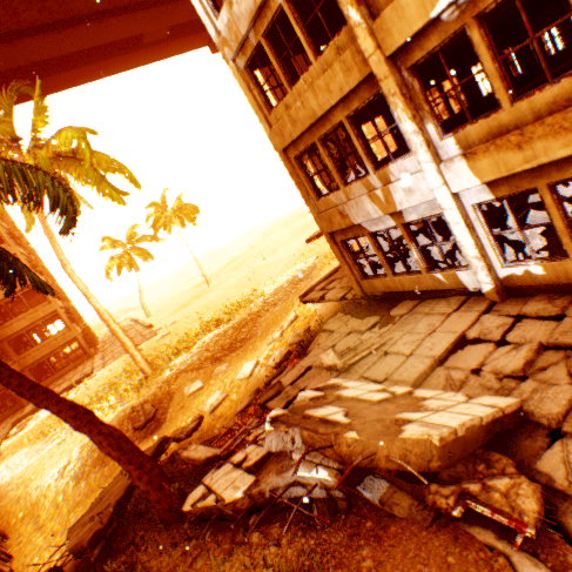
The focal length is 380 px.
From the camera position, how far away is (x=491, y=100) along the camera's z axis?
16.2 meters

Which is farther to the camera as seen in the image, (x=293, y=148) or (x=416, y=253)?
(x=293, y=148)

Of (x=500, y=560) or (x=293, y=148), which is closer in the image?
(x=500, y=560)

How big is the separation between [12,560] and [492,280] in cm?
1722

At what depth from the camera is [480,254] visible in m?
7.91

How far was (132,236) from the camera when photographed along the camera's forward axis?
145 feet

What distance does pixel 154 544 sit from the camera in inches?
286

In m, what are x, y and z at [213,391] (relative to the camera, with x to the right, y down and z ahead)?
(-2.97, 4.31, 15.97)

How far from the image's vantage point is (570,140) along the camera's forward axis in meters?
5.46

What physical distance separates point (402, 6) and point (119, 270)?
41.5 metres

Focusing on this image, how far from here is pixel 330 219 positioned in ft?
38.0

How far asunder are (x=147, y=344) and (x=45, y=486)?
12.5 metres

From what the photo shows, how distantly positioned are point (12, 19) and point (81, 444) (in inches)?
705

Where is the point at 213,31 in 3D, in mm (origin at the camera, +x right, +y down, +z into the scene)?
(-2158, -7625, 10855)

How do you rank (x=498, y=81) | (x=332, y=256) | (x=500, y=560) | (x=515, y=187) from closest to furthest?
(x=500, y=560) → (x=498, y=81) → (x=515, y=187) → (x=332, y=256)

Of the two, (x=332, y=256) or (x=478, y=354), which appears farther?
(x=332, y=256)

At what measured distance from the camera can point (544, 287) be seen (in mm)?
7382

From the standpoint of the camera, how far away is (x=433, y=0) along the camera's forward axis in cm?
581

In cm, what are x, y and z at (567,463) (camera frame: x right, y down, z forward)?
(326, 203, 434)

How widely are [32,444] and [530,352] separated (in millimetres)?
23175

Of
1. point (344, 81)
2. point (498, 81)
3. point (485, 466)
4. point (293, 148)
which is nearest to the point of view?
point (485, 466)

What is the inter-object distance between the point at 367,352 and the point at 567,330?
4.23 metres

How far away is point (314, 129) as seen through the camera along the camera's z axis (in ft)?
32.9
